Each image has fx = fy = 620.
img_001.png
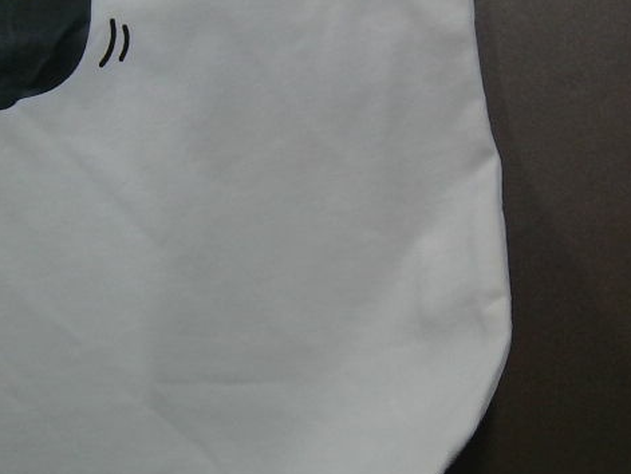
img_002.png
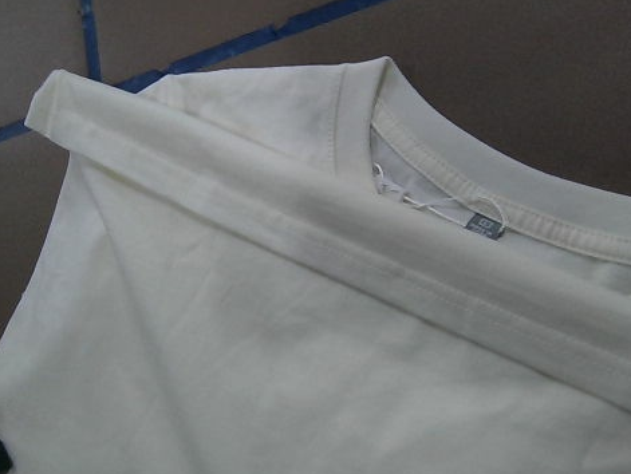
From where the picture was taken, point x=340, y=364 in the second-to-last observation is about 23.5 centimeters away.
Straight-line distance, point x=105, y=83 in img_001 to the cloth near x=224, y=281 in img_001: 10.9 centimeters.
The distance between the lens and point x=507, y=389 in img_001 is 21.9 centimeters.
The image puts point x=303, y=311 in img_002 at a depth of 31.6 centimeters.
